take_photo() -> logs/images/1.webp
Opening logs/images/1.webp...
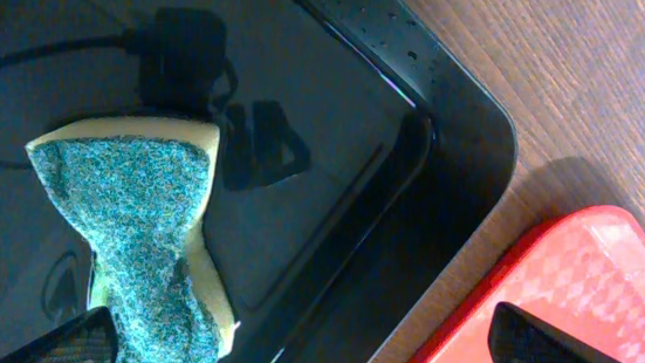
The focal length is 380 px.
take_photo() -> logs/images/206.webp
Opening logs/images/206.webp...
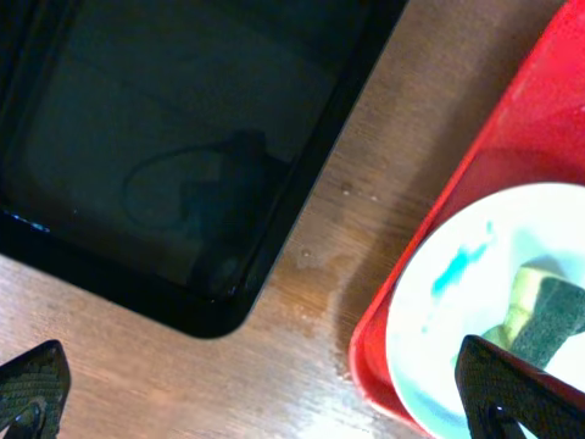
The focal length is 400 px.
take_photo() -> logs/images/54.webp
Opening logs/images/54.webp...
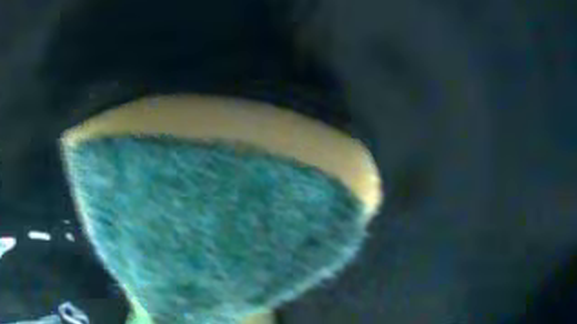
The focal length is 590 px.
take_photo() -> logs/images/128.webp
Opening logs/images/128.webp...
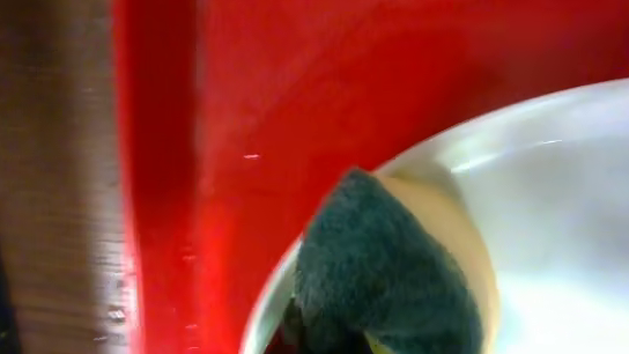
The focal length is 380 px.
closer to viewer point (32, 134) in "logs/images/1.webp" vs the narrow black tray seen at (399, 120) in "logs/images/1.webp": point (32, 134) in "logs/images/1.webp"
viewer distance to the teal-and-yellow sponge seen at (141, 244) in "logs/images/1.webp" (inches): 4.4
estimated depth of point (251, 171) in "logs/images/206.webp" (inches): 9.6
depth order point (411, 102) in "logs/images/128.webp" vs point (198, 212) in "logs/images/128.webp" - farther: point (198, 212) in "logs/images/128.webp"
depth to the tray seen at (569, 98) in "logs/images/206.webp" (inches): 10.3
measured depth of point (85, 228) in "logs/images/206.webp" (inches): 9.3
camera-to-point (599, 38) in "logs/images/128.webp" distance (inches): 3.3
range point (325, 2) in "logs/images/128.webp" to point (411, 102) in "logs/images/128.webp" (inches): 1.3
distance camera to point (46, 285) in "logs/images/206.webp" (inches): 9.5
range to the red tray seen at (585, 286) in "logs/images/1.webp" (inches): 9.8
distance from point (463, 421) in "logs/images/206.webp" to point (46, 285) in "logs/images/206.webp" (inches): 11.8
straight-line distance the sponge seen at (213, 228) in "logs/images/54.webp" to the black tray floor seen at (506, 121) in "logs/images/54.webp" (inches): 2.8
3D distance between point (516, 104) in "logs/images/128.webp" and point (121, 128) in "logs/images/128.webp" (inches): 4.5
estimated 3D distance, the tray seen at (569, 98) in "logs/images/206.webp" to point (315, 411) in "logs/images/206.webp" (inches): 10.5
